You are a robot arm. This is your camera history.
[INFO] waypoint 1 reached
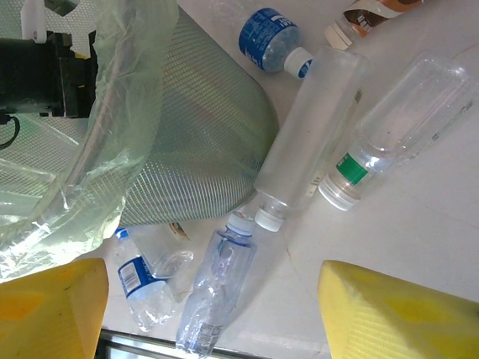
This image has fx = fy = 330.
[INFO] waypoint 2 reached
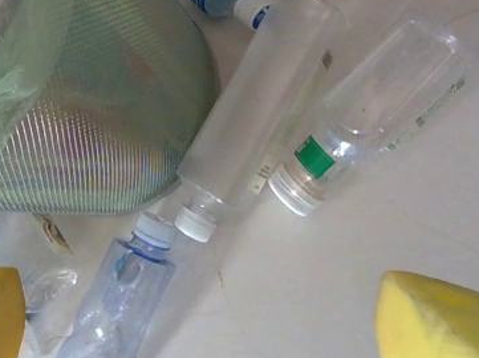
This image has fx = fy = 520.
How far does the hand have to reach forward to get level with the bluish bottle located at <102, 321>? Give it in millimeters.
221mm
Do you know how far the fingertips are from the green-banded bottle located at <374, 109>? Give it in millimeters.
291mm
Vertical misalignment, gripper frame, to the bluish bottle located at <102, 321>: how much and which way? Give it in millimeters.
262mm down
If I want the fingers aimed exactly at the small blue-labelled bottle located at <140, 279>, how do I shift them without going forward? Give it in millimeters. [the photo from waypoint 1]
95mm left / 276mm down
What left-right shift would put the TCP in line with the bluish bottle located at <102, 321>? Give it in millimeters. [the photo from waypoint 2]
74mm left
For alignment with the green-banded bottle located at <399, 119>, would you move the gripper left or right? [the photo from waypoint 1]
right
